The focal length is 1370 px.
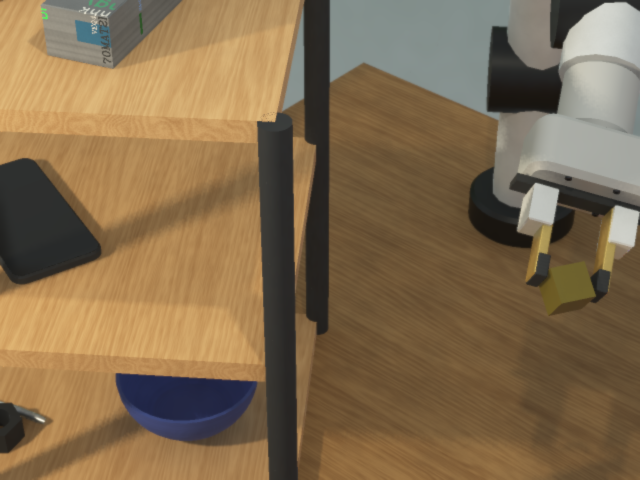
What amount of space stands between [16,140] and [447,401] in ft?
1.407

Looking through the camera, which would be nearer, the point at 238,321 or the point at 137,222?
the point at 238,321

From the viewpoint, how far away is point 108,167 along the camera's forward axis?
1.104 metres

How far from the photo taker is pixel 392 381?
1207mm

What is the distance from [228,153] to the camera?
112.0 cm

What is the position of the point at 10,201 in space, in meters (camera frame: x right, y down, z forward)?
(-0.238, -0.030, 1.052)

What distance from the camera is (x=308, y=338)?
1229 mm

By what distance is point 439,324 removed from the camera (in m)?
1.268

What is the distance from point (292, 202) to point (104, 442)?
38.7cm

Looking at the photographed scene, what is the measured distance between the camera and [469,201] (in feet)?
4.551

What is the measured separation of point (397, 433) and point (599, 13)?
0.400 metres

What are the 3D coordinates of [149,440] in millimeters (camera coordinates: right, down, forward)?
(-141, 166, 1129)

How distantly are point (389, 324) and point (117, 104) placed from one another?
0.515m

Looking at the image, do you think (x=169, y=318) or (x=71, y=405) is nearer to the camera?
(x=169, y=318)

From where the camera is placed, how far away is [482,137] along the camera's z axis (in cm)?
151.9

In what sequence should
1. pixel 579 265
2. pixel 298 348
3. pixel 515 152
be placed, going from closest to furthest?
1. pixel 579 265
2. pixel 298 348
3. pixel 515 152

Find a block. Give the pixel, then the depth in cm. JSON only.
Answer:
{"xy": [567, 288], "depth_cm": 89.8}

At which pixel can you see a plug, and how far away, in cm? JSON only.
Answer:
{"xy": [30, 415], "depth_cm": 114.2}

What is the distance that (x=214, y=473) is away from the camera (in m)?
1.100
